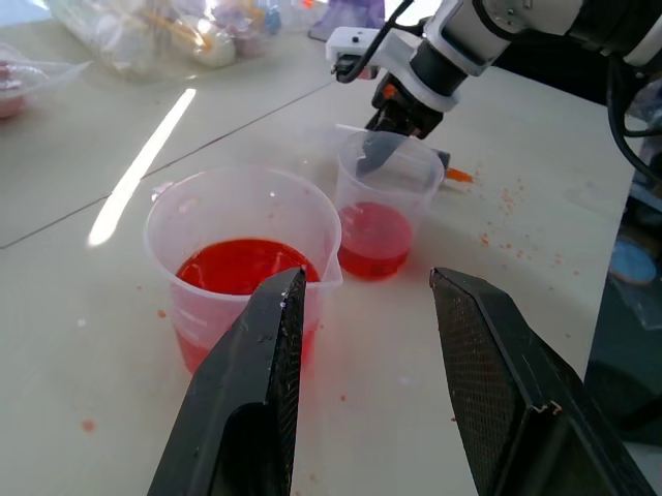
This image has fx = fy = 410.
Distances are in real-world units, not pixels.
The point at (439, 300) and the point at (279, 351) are 4.8 centimeters apart.
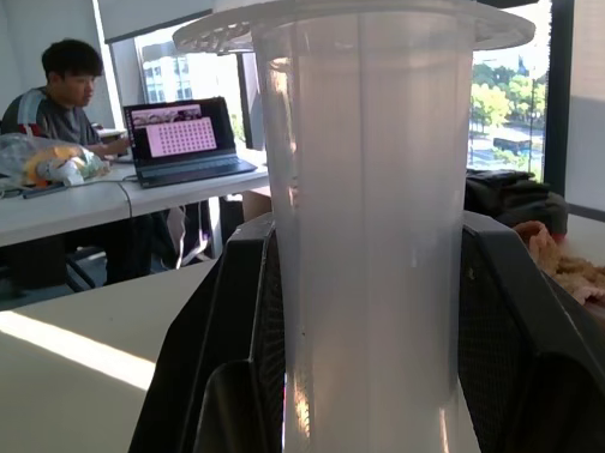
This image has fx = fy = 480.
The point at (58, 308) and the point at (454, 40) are 57.0 centimeters apart.
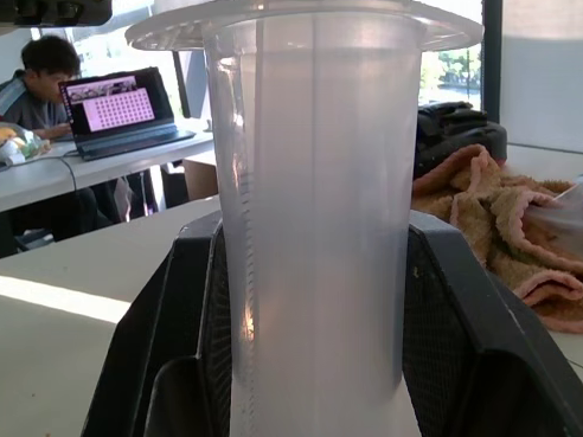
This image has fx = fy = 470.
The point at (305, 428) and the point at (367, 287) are 2.8 centimeters apart.
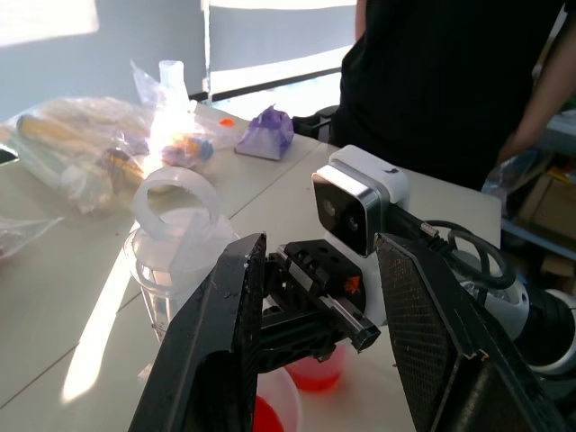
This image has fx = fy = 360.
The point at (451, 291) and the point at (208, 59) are 117.5 centimeters apart.
